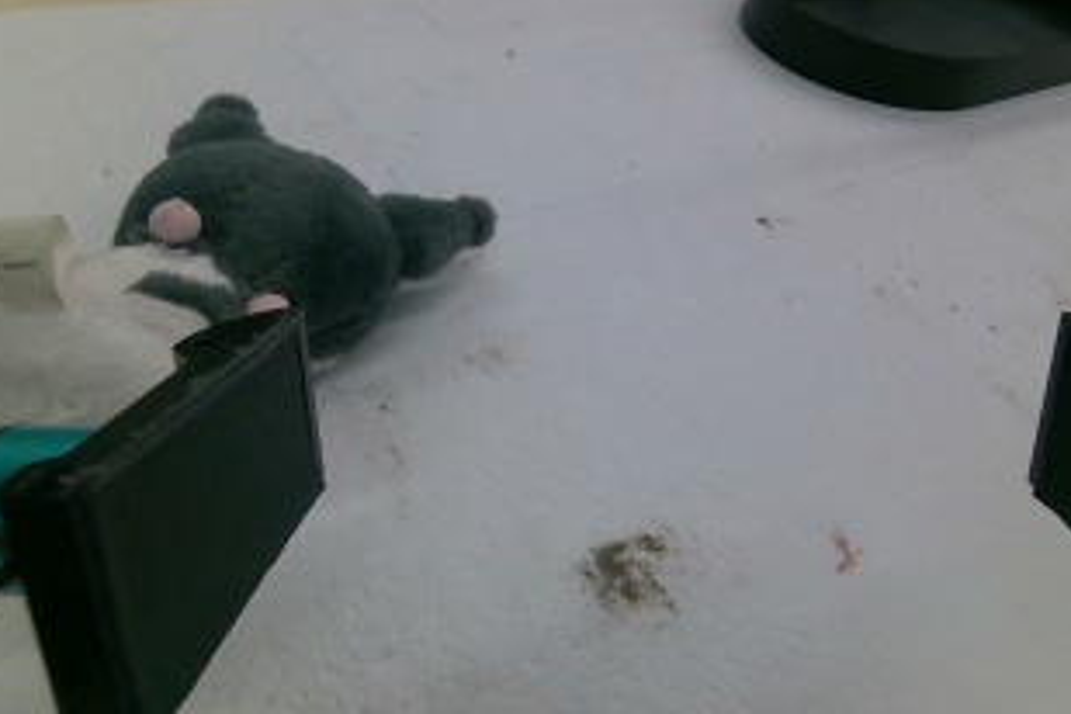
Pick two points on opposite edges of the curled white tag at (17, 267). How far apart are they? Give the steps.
Actual span: about 1.5 cm
Edge pixels: (17, 220), (17, 303)
Span in the image = 303 - 220 = 83 px
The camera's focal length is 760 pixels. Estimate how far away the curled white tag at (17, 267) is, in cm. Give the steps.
Depth = focal length * actual span / span in the image = 760 * 1.5 / 83 = 13.7 cm
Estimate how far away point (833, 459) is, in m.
0.211
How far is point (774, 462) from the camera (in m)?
0.207
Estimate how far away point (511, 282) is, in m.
0.245
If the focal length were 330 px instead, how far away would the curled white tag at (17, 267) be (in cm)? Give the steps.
Depth = focal length * actual span / span in the image = 330 * 1.5 / 83 = 6.0 cm
